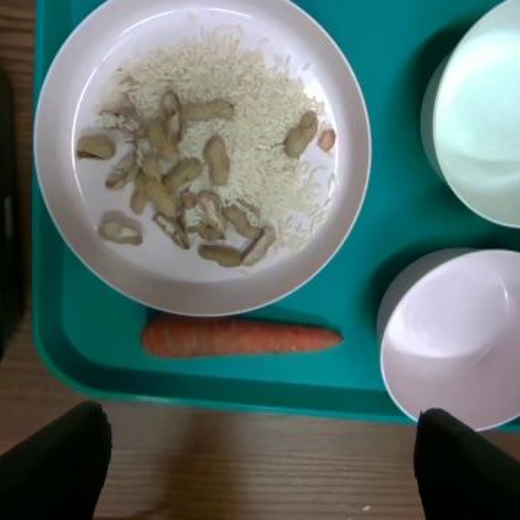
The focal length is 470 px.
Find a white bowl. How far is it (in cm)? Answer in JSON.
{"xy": [470, 301], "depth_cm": 31.4}
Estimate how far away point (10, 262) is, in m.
0.27
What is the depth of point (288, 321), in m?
0.32
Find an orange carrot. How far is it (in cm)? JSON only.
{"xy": [178, 337], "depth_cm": 28.5}
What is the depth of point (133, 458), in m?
0.34
